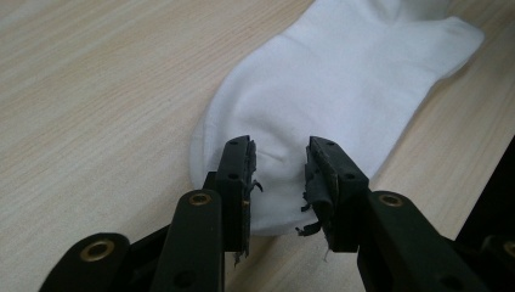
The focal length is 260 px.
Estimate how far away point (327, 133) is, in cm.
11.5
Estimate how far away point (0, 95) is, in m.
0.12
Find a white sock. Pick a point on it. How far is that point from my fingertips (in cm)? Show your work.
Where the fingertips would meet: at (280, 163), depth ≈ 11.4 cm
White sock: at (335, 82), depth ≈ 13.1 cm
Ahead = object depth - fingertip depth = 13.1 - 11.4 = 1.7 cm
Right of the fingertips ≈ 2.9 cm
Down from the fingertips ≈ -3.9 cm
Distance = √(ahead² + right² + down²) = √(1.7² + 2.9² + (-3.9)²) = 5.1 cm
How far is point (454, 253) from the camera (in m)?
0.05
